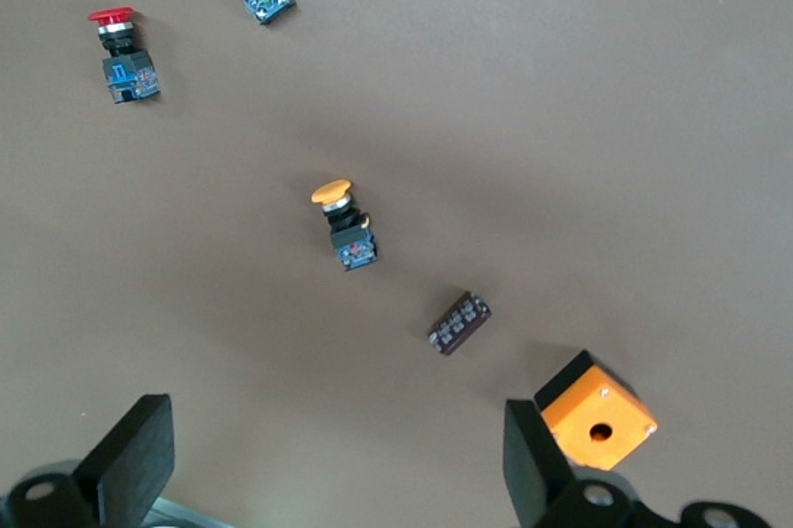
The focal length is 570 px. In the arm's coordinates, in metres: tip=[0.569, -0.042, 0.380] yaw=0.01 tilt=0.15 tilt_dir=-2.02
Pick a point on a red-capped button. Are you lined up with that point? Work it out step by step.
Red-capped button: pixel (116, 15)
Where the gripper would land: (393, 168)
Offset right in the picture ≈ -0.234 m
Offset up in the picture ≈ 0.138 m
Picture right, in the arm's axes = (cos(yaw), sin(yaw)) = (cos(0.01), sin(0.01)) = (1.000, 0.010)
Picture up, in the arm's axes = (-sin(yaw), cos(yaw)) = (-0.010, 1.000)
Move = offset right × picture right + offset up × picture up = -0.234 × (1.000, 0.010) + 0.138 × (-0.010, 1.000) = (-0.235, 0.136) m
Target = tip + move = (0.569, -0.042) + (-0.235, 0.136) = (0.334, 0.094) m
Distance to move = √((-0.235)² + 0.136²) = 0.272 m
Lined up (within 0.02 m)? 0.272 ≥ 0.02, so no
